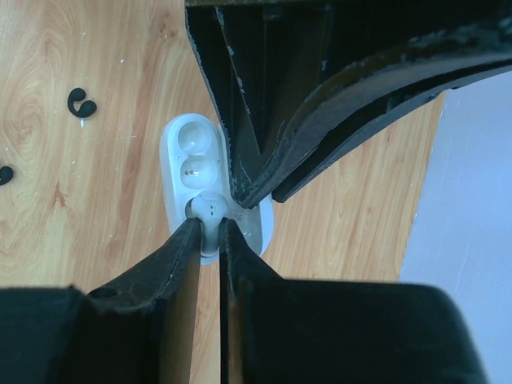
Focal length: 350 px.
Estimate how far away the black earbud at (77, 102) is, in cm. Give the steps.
Actual size ≈ 2.6 cm
Edge pixels: (70, 93), (89, 115)
Size in pixels = √((89 − 70)² + (115 − 93)²) = 29 px
Distance from the camera = focal length × actual size / size in pixels = 350 × 2.6 / 29 = 31.4 cm
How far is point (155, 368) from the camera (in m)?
0.068
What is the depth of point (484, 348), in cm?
43.2
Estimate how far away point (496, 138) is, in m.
0.457
